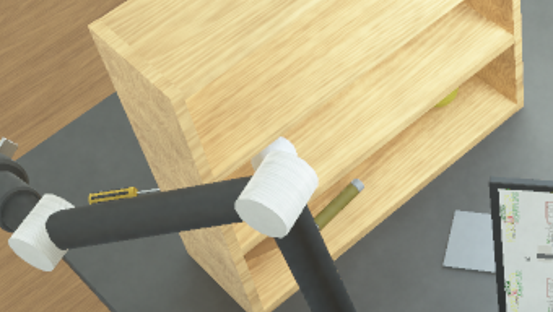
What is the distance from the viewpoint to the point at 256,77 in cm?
136.0

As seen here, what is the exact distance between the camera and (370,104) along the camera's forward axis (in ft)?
4.89

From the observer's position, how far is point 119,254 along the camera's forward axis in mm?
1614

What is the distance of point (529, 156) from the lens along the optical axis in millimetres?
1583

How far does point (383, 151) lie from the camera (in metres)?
1.62

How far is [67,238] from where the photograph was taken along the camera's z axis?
3.982ft

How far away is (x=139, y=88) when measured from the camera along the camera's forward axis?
1.24 m

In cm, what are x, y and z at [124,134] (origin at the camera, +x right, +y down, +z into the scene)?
(-22.6, -3.3, 175.3)

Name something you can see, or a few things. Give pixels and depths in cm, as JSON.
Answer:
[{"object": "tile", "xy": [470, 244], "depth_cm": 150.6}]

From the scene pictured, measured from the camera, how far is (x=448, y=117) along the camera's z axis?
1.64m
